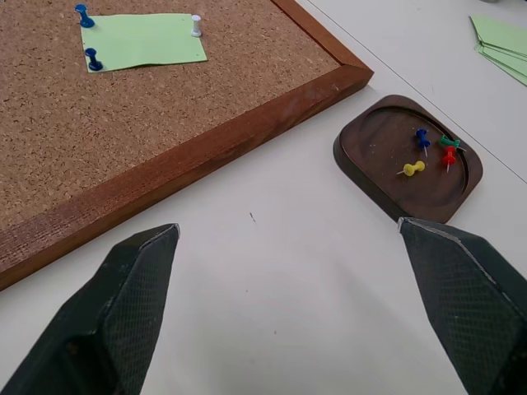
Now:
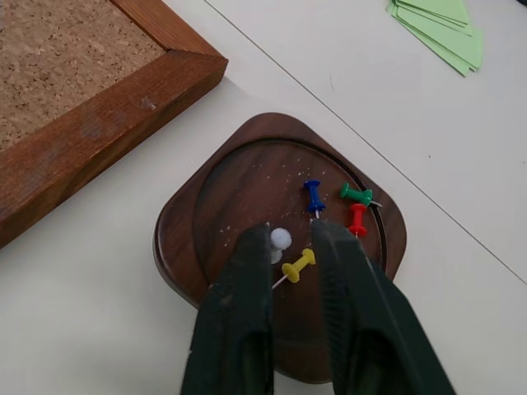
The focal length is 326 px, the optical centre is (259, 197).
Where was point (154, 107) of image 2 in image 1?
[337, 89]
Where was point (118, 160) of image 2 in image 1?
[315, 114]
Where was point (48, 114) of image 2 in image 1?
[289, 87]
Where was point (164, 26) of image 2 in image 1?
[340, 53]
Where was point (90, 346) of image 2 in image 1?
[305, 189]
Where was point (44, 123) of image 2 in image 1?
[288, 90]
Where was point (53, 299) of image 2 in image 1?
[288, 166]
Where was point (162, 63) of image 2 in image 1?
[340, 70]
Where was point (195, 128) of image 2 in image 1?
[353, 106]
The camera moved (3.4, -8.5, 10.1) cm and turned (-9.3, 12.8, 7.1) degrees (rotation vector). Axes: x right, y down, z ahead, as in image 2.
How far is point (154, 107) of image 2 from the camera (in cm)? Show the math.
Match in image 1: (337, 89)
Lens distortion: small
Without the rotation = (337, 89) rotated by (9.3, -12.8, -7.1) degrees = (248, 25)
Disparity in x = 248 - 154 = 94 px
Pixels from centre = 248 - 259 = -11 px
Depth = (focal length × move right - pixels from centre × move ahead) / disparity = (326 × 3.4 - (-11) × 10.1) / 94 = (1108.4 - (-111.1)) / 94 = 1219.5 / 94 = 13.0 cm
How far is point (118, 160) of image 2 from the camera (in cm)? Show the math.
Match in image 1: (315, 114)
Lens distortion: small
Without the rotation = (315, 114) rotated by (9.3, -12.8, -7.1) degrees = (228, 54)
Disparity in x = 228 - 118 = 110 px
Pixels from centre = 228 - 259 = -31 px
Depth = (focal length × move right - pixels from centre × move ahead) / disparity = (326 × 3.4 - (-31) × 10.1) / 110 = (1108.4 - (-313.1)) / 110 = 1421.5 / 110 = 12.9 cm
